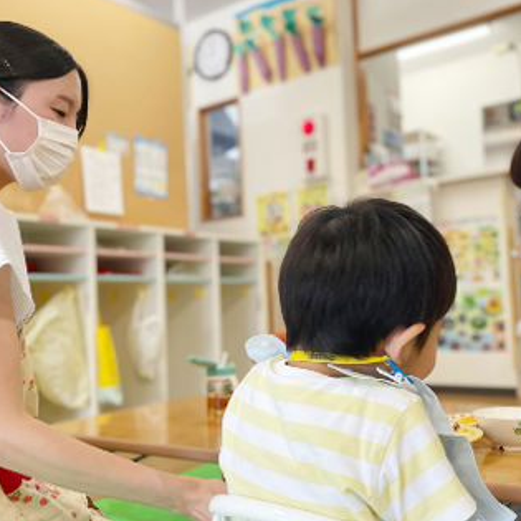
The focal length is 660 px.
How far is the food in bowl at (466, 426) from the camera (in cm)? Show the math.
Endpoints: (457, 413), (475, 443)
True size ~ 5.6 cm
Size in pixels = sqrt((475 - 457)**2 + (443 - 413)**2) = 35 px
Distance = focal length * true size / size in pixels = 660 * 5.6 / 35 = 105.6 cm
